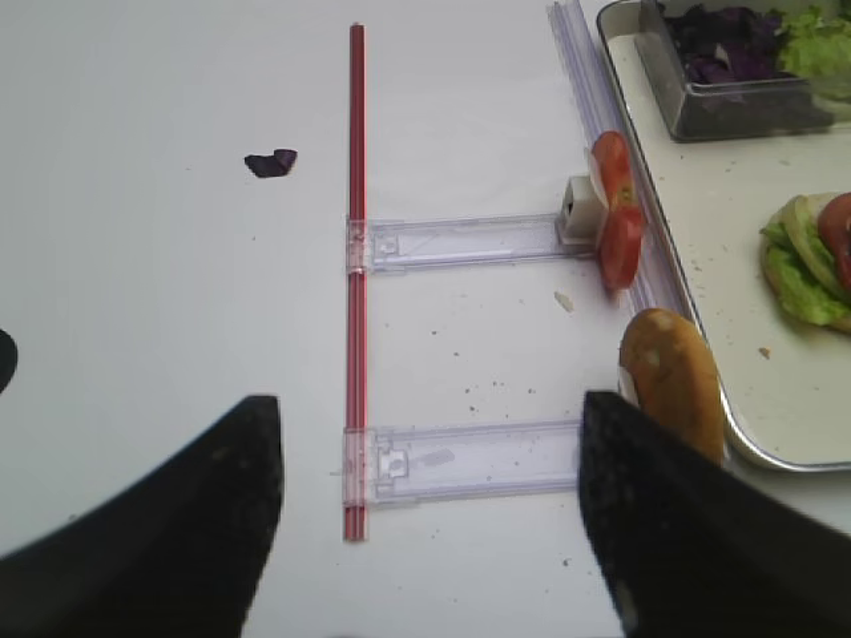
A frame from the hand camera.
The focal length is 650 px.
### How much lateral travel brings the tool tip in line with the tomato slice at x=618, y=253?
right 105 mm

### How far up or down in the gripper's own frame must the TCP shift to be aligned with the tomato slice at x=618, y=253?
down 41 mm

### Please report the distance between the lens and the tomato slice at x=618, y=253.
352 mm

